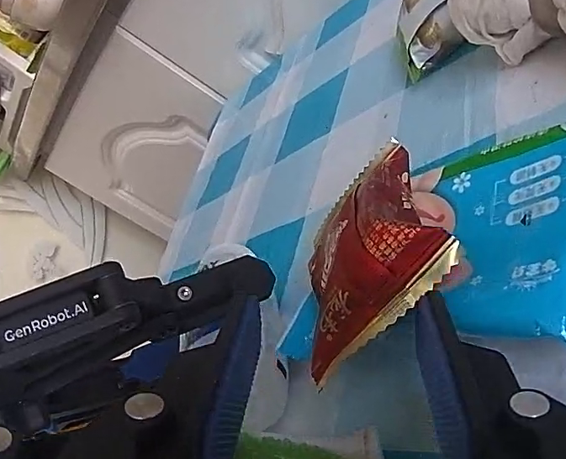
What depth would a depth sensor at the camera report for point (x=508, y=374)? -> 8.8 cm
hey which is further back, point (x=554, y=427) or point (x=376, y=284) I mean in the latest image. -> Point (x=376, y=284)
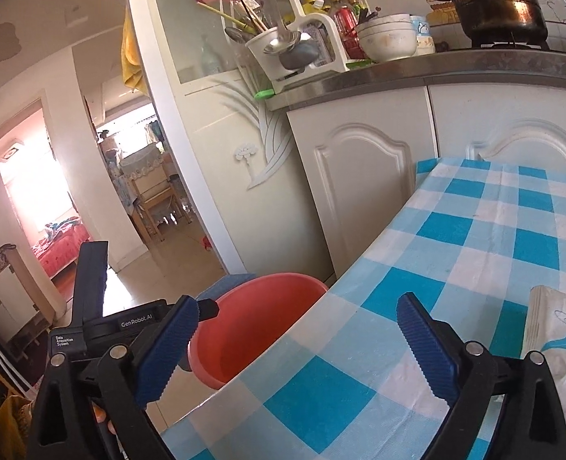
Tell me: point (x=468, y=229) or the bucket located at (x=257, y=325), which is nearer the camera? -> Point (x=468, y=229)
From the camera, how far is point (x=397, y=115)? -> 43.5 cm
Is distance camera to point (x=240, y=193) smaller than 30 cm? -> No
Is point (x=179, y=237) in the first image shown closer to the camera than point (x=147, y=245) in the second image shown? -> Yes
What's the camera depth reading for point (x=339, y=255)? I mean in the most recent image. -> 83.9 cm
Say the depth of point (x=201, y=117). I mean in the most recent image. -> 60.7 cm
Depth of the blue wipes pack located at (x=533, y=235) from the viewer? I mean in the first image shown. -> 12.2 cm
